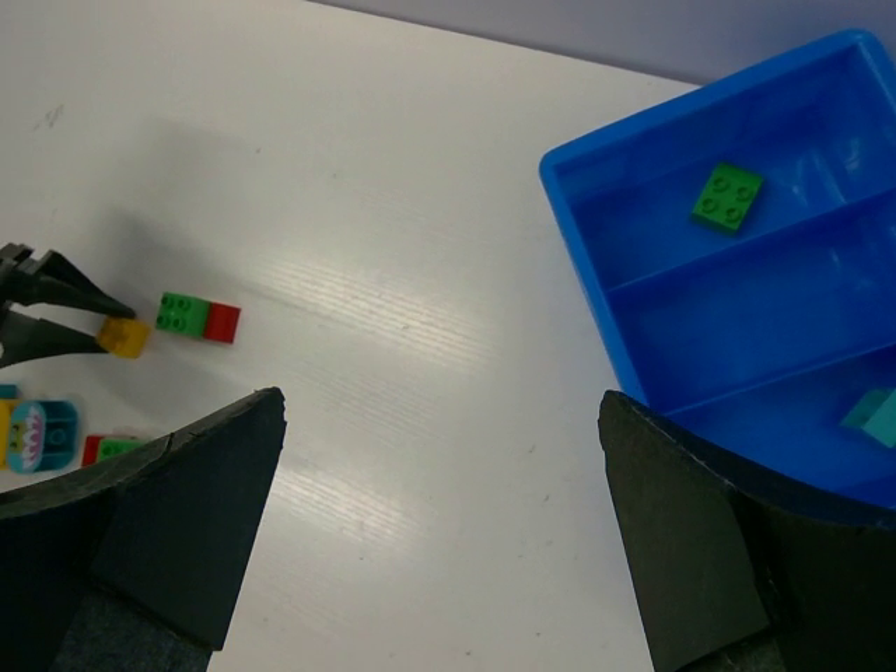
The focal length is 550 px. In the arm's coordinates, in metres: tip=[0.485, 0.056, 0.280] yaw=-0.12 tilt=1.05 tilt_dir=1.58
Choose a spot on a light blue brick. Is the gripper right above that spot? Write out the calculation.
Light blue brick: pixel (875, 416)
Going straight down, the gripper lands at: (535, 415)
Error right in the image: about 0.204 m
Error up in the image: about -0.001 m
Image right, in the arm's axes = (cos(yaw), sin(yaw)) = (cos(-0.12), sin(-0.12)) = (0.993, -0.120)
Image up, in the arm's axes = (-sin(yaw), cos(yaw)) = (0.120, 0.993)
Move = error right * image right + error up * image up = 0.204 * (0.993, -0.120) + (-0.001) * (0.120, 0.993) = (0.202, -0.025) m
Target = tip + move = (0.485, 0.056) + (0.202, -0.025) = (0.687, 0.031) m
Length of the move = sqrt(0.202^2 + (-0.025)^2) = 0.204 m
Lined up (within 0.02 m)? 0.204 >= 0.02, so no
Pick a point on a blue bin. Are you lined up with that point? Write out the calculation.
Blue bin: pixel (581, 266)
Going straight down, the gripper lands at: (535, 415)
Error right in the image: about 0.037 m
Error up in the image: about 0.086 m
Image right, in the arm's axes = (cos(yaw), sin(yaw)) = (cos(-0.12), sin(-0.12)) = (0.993, -0.120)
Image up, in the arm's axes = (-sin(yaw), cos(yaw)) = (0.120, 0.993)
Move = error right * image right + error up * image up = 0.037 * (0.993, -0.120) + 0.086 * (0.120, 0.993) = (0.047, 0.081) m
Target = tip + move = (0.485, 0.056) + (0.047, 0.081) = (0.532, 0.137) m
Length of the move = sqrt(0.047^2 + 0.081^2) = 0.094 m
Lined up (within 0.02 m)? 0.094 >= 0.02, so no
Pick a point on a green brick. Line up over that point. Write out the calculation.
Green brick: pixel (727, 196)
Going straight down, the gripper lands at: (535, 415)
Error right in the image: about 0.134 m
Error up in the image: about 0.146 m
Image right, in the arm's axes = (cos(yaw), sin(yaw)) = (cos(-0.12), sin(-0.12)) = (0.993, -0.120)
Image up, in the arm's axes = (-sin(yaw), cos(yaw)) = (0.120, 0.993)
Move = error right * image right + error up * image up = 0.134 * (0.993, -0.120) + 0.146 * (0.120, 0.993) = (0.151, 0.129) m
Target = tip + move = (0.485, 0.056) + (0.151, 0.129) = (0.636, 0.185) m
Length of the move = sqrt(0.151^2 + 0.129^2) = 0.199 m
Already lined up (within 0.02 m)? 0.199 >= 0.02, so no
